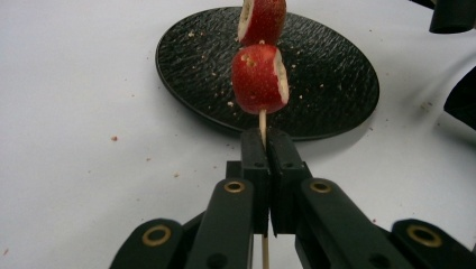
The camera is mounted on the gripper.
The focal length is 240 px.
Input: how wide would u say the red cored fruit at (258, 70) is
[cm] Format: JSON
Output: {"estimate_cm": 2.0}
Input: The red cored fruit at (258, 70) and the plate at (332, 81): which is further from the camera? Format: JSON
Output: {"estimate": "plate"}
